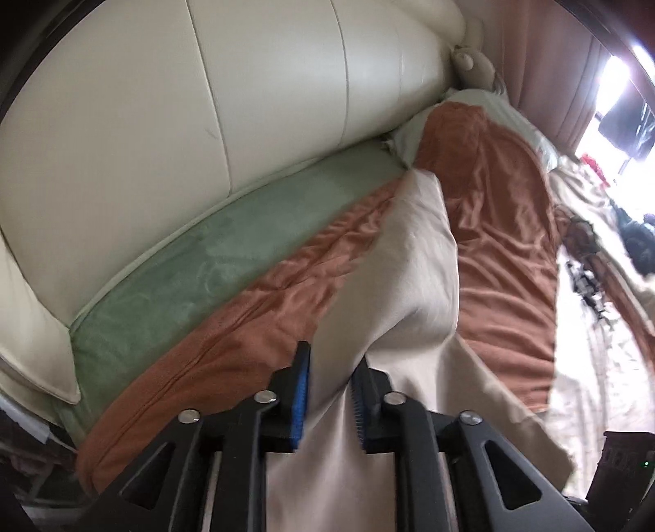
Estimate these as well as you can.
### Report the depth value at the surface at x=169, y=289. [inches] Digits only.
9.5

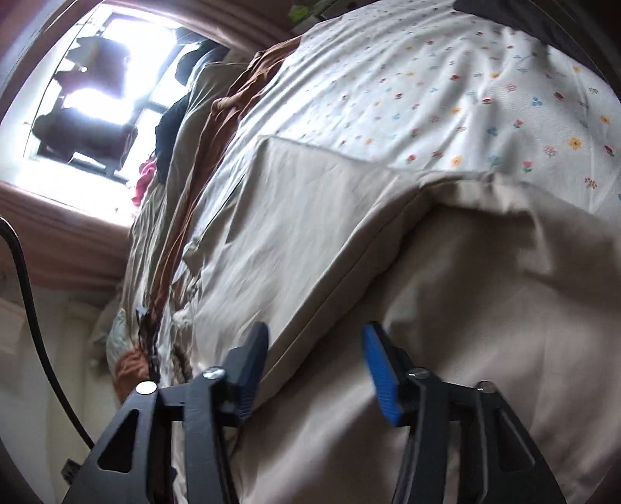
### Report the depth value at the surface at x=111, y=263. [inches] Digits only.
44.7

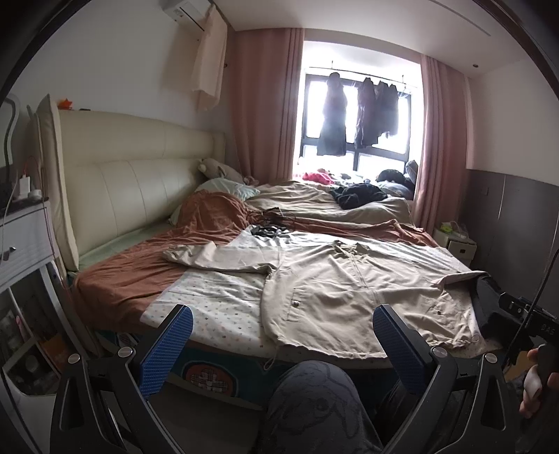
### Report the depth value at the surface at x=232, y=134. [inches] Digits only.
73.0

